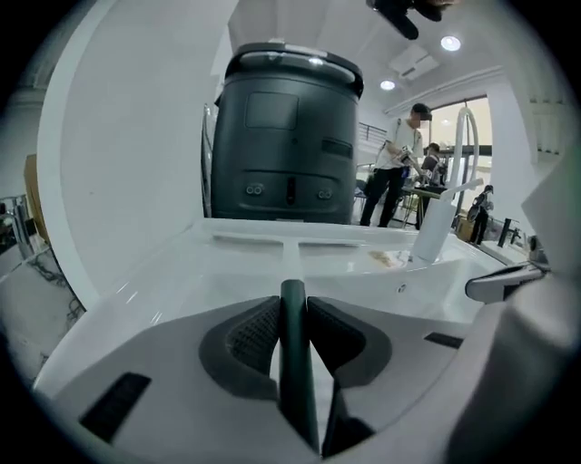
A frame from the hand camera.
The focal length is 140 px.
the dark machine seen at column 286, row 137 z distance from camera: 0.365 m.
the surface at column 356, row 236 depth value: 0.237 m.
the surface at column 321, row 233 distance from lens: 0.231 m.
